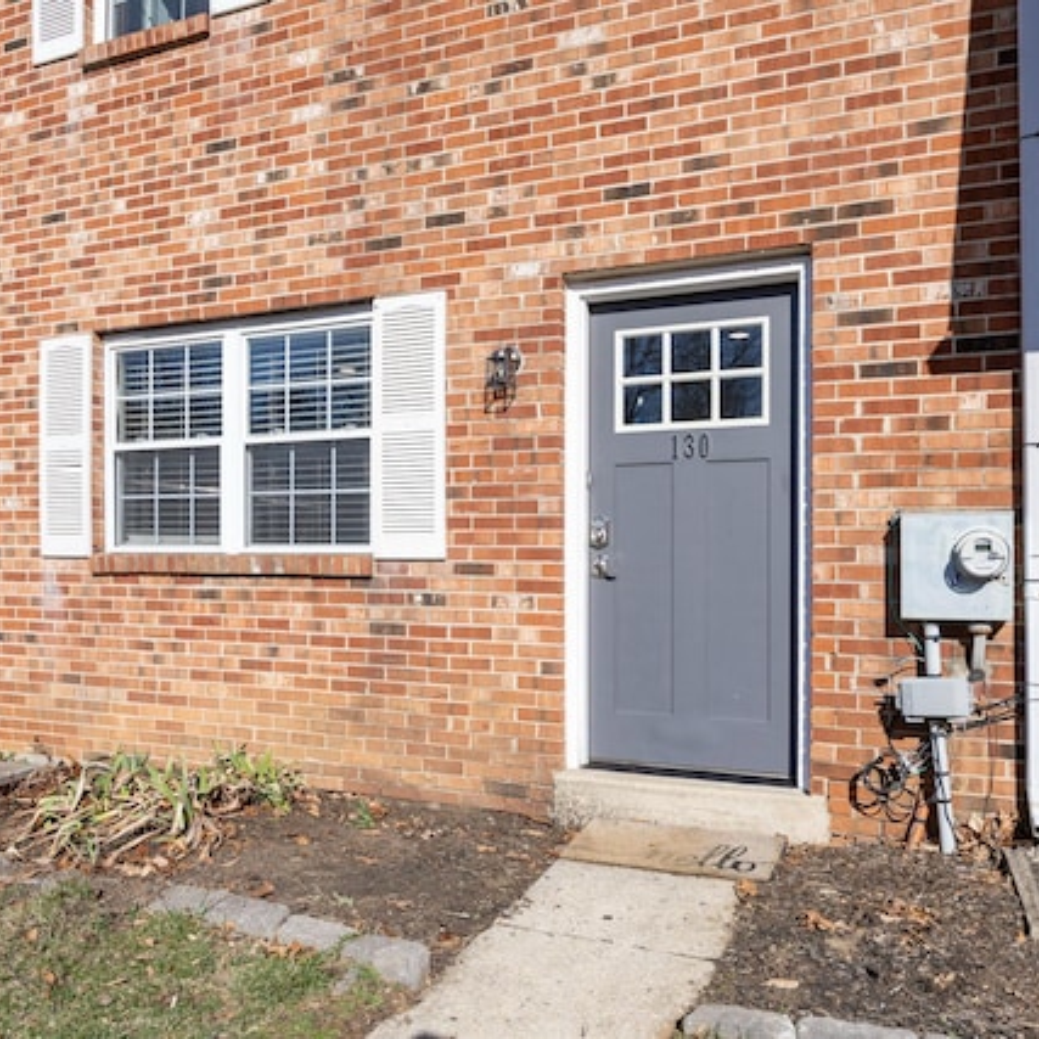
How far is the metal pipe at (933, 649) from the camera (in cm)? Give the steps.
Endpoints: (930, 623), (933, 676)
Physical size: about 22.0 cm
Size in the image = sqrt((933 - 930)^2 + (676 - 623)^2) = 53 px
Focal length: about 990 px
Distance = focal length * physical size / size in the image = 990 * 22.0 / 53 = 410.9 cm
